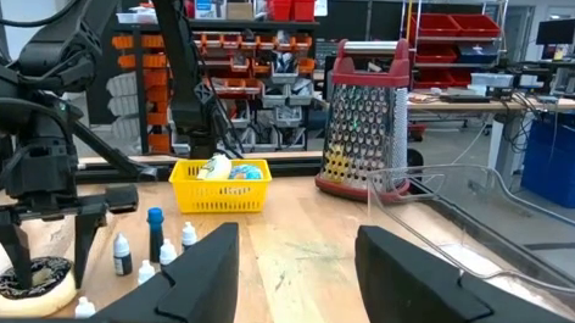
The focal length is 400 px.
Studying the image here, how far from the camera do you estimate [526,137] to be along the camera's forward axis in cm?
315.5

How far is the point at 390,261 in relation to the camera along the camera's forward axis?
0.084 meters

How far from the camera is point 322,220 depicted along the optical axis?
0.591 metres

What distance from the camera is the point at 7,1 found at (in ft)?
13.468

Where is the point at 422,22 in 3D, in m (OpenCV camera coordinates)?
(1.121, -1.164, 3.422)

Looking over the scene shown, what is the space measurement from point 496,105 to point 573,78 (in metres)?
1.572

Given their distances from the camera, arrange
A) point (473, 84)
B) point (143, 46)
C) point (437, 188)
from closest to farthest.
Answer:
point (437, 188)
point (143, 46)
point (473, 84)

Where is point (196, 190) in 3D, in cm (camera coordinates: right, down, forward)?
(-13.6, 4.4, 57.8)

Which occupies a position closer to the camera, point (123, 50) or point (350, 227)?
point (350, 227)

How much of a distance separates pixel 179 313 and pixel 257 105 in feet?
7.592

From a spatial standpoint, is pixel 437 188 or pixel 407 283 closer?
pixel 407 283

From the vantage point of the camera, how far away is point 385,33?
4.170m

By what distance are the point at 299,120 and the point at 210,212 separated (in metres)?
1.805

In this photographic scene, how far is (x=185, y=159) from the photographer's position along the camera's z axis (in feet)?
2.382

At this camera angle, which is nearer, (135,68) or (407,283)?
(407,283)

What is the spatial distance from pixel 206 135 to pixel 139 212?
0.625ft

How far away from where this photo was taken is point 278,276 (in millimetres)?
442

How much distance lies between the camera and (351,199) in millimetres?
675

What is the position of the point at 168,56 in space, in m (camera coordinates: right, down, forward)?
(-0.194, -0.171, 0.631)

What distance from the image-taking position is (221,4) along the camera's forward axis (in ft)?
7.164

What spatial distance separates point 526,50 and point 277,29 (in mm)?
3588

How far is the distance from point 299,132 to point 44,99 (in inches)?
79.93

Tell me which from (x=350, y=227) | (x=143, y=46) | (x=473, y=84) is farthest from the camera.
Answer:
(x=473, y=84)
